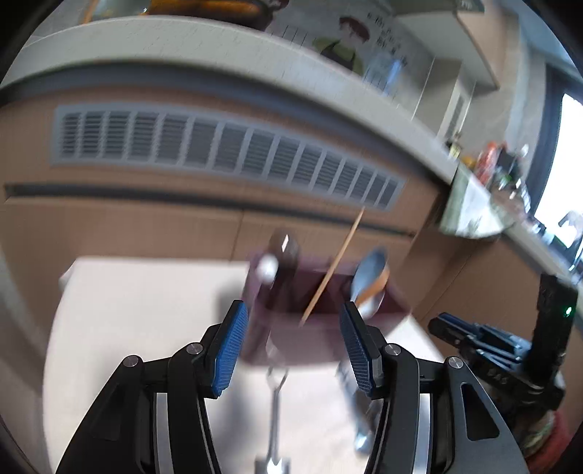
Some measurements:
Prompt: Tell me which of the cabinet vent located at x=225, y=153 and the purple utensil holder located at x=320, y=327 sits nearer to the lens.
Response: the purple utensil holder

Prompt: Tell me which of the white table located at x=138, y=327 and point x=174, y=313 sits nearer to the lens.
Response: the white table located at x=138, y=327

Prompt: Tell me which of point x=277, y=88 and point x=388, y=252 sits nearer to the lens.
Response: point x=277, y=88

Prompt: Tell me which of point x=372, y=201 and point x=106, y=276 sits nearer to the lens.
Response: point x=106, y=276

